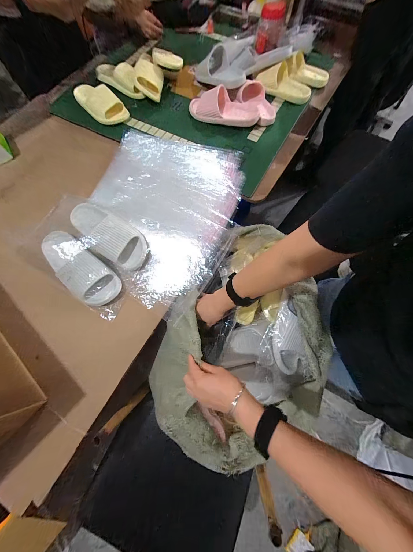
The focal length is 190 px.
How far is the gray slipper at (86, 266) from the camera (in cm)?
48.3
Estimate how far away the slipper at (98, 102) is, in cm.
69.3
